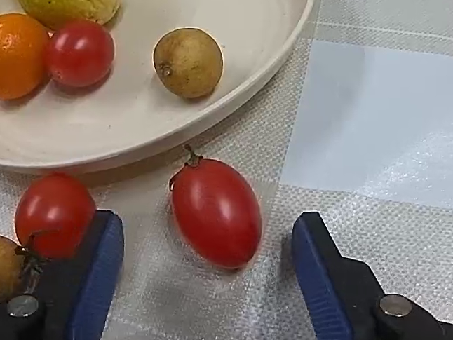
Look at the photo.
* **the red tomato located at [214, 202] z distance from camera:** 12.4 centimeters.
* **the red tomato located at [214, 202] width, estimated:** 3.2 centimeters.
